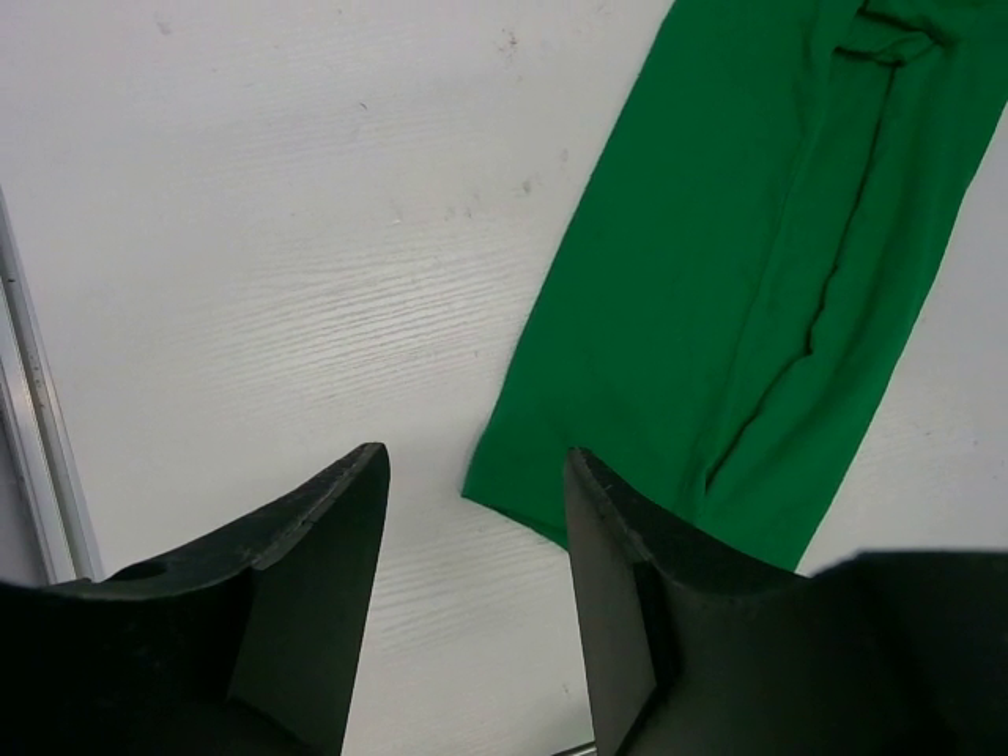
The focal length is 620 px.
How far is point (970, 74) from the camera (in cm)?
39.0
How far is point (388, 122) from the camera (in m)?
0.346
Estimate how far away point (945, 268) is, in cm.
39.5
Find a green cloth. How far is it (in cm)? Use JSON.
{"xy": [736, 287], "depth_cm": 37.1}
